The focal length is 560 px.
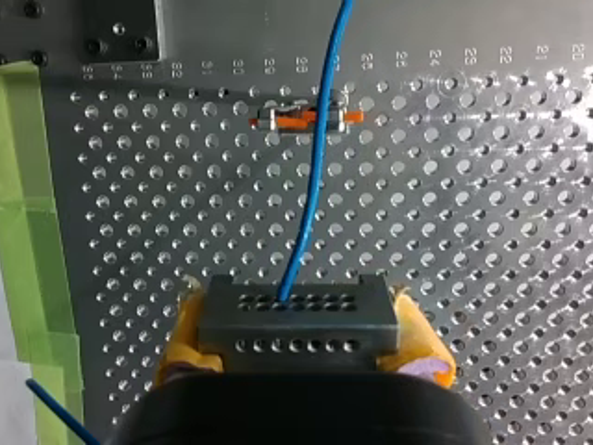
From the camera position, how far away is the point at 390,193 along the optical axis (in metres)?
0.358

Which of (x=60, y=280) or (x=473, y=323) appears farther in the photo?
(x=60, y=280)

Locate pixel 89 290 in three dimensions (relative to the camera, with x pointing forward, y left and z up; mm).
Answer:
(400, 149, -49)

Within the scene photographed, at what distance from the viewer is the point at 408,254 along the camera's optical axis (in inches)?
14.37

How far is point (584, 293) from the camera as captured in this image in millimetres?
358

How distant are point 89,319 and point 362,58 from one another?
0.865 ft

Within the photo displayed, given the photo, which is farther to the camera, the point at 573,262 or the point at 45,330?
the point at 45,330

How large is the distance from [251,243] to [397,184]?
105mm

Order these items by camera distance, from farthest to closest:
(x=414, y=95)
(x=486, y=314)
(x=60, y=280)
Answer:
(x=60, y=280), (x=486, y=314), (x=414, y=95)

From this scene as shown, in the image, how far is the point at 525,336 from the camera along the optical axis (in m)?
0.369

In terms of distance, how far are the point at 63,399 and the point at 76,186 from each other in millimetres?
168

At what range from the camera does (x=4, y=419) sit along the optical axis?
0.437 meters

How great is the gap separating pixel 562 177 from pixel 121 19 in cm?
28.7

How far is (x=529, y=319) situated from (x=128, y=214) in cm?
27.7

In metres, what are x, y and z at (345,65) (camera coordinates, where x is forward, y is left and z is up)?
(0.344, -0.030, 0.095)

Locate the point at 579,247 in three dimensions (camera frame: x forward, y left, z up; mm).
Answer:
(352, -176, -16)

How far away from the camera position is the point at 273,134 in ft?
1.177

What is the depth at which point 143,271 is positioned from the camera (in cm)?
39.1

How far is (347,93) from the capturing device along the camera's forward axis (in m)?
0.347

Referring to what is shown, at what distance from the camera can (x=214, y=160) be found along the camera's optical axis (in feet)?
1.204

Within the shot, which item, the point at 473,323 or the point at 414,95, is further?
the point at 473,323

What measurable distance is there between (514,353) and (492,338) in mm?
18

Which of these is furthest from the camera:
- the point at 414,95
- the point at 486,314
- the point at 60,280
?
the point at 60,280
